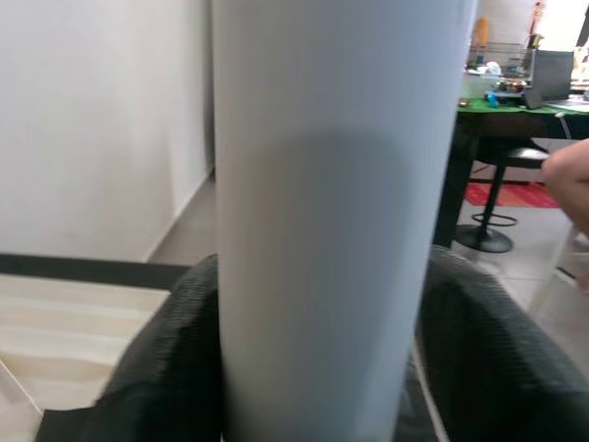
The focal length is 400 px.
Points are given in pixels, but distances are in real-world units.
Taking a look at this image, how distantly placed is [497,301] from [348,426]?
1.26 inches

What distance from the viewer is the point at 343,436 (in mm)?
63

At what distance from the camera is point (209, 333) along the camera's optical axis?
2.56 inches

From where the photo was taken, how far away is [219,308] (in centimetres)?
6.8

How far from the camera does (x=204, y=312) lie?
6.7 cm

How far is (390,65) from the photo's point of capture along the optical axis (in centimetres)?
5.2

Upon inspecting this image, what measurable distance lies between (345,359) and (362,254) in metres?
0.016

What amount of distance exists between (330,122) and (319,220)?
0.013m

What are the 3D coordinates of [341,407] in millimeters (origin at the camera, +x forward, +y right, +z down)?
(61, 7, 29)

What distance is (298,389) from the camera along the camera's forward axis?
60mm

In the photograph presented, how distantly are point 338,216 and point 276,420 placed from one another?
3.5 centimetres

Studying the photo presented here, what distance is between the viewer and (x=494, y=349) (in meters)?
0.062

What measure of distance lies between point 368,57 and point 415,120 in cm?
1.1

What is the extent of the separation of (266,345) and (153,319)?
21mm

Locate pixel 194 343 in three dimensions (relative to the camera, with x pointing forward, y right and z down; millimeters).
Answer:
(62, -16, 19)

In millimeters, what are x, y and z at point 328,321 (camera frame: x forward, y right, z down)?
(57, 5, 14)

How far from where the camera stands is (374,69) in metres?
0.052

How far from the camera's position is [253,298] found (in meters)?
0.058
